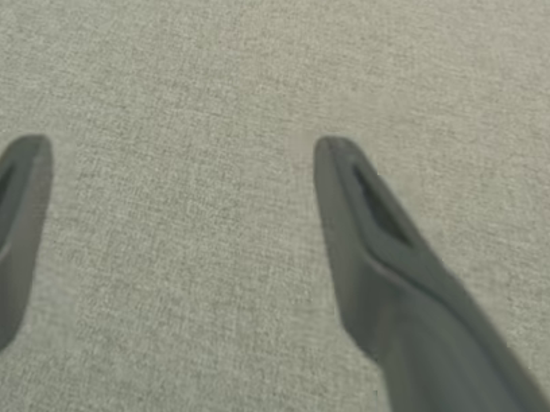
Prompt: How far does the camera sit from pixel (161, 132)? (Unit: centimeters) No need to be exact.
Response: About 23 cm.

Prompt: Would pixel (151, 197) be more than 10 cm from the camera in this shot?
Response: Yes.

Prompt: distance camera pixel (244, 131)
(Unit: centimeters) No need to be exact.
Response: About 24 cm from the camera.

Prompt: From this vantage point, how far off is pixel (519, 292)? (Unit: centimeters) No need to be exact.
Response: Depth: 23 cm.

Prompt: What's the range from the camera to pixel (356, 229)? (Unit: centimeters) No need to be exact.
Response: Depth: 9 cm.

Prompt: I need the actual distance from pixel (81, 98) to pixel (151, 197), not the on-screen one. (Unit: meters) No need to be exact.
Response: It comes to 0.05 m.

